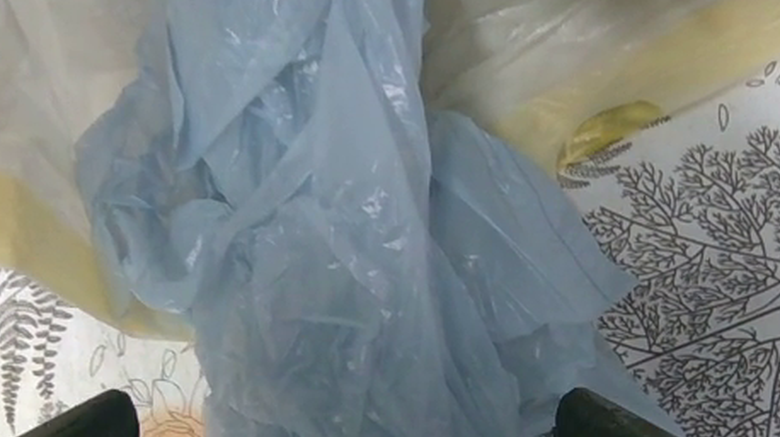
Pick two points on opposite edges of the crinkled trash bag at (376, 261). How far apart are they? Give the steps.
Actual size ≈ 8.8 cm
Edges: (199, 357), (541, 173)
Apparent size = √((541 - 199)² + (357 - 173)²) = 388 px
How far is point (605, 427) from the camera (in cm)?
12.2
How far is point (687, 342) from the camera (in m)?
0.196
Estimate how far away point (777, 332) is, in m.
0.187
